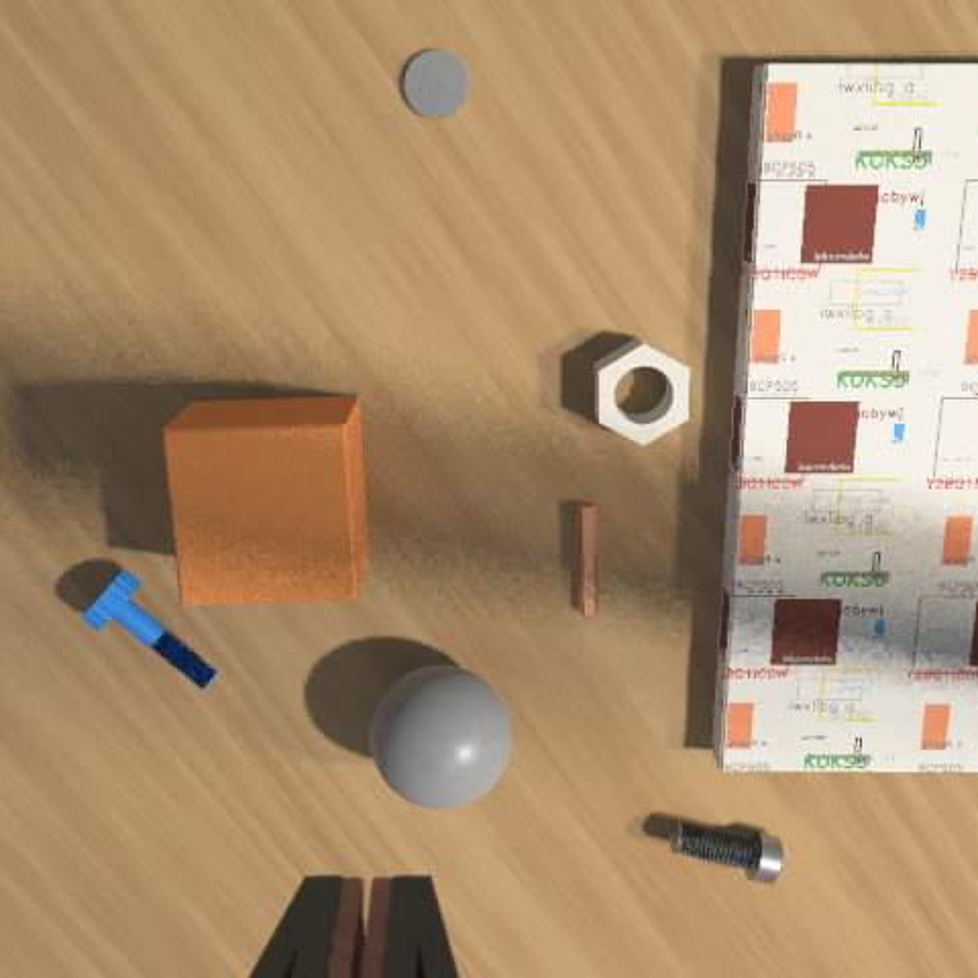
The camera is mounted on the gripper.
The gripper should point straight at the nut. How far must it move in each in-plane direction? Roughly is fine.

6 centimetres to the right, then 1 centimetre up

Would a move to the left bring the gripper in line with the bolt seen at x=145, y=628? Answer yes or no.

yes

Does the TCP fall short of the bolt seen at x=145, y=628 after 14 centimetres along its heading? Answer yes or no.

yes

